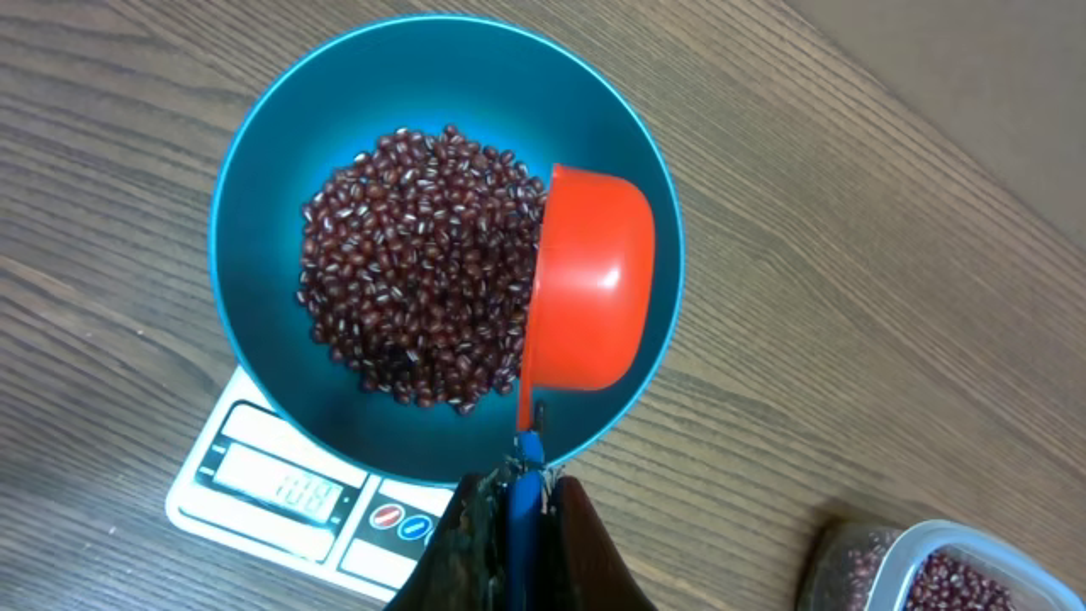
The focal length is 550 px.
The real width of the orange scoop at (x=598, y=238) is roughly 2.9 cm.
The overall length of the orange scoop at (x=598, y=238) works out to 5.6 cm.
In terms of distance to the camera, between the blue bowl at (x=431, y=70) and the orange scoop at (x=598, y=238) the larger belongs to the blue bowl.
